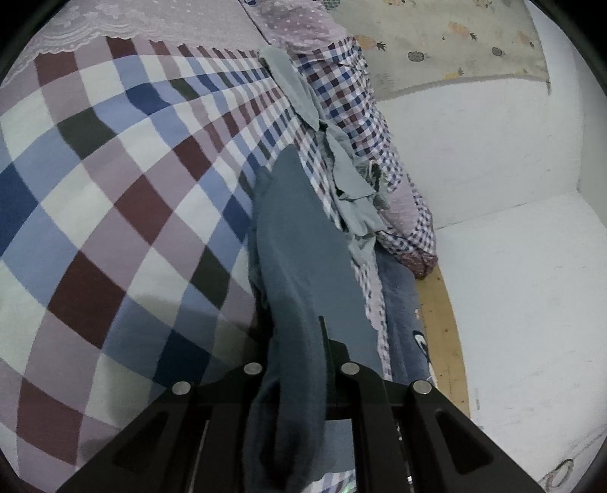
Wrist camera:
point (445, 158) camera range (cm): 112.1
depth to the small-check quilt (cm): 58.0
point (246, 371) / the pale grey-green garment at pixel (342, 182) distance (cm): 51.7
point (450, 119) camera distance (cm): 92.2
camera range to the checked bedspread at pixel (114, 182) (cm): 7.1
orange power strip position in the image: can't see any orange power strip
